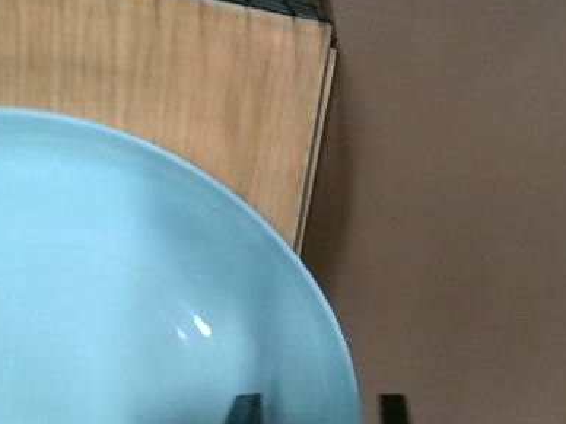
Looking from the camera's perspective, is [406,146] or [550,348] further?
[550,348]

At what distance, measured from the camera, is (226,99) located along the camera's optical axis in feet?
0.519

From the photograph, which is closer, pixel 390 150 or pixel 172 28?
pixel 172 28

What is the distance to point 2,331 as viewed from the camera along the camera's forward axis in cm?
18.2

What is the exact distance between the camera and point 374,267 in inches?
13.16

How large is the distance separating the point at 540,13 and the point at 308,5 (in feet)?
0.721

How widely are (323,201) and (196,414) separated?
169 millimetres

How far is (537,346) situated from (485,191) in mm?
108

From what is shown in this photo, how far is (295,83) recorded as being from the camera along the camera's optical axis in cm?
15.5

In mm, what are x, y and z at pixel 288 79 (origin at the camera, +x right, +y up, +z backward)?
(2, 36, -155)

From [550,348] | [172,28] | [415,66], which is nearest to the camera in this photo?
[172,28]

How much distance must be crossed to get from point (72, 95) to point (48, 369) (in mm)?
85

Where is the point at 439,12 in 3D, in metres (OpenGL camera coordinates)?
(0.084, 0.107, -0.295)

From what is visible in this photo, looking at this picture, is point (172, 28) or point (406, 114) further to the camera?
point (406, 114)

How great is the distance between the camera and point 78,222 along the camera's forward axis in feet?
0.557

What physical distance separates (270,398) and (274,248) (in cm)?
4.9

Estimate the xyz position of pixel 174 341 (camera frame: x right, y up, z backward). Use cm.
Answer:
(-3.2, -4.0, -17.6)

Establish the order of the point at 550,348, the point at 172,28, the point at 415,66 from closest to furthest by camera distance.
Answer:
the point at 172,28 → the point at 415,66 → the point at 550,348

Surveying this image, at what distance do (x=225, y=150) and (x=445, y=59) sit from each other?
187 millimetres

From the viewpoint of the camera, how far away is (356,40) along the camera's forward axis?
30.3 centimetres

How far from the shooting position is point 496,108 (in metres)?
0.305

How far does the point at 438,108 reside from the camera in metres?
0.308

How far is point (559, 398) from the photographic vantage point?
344 millimetres
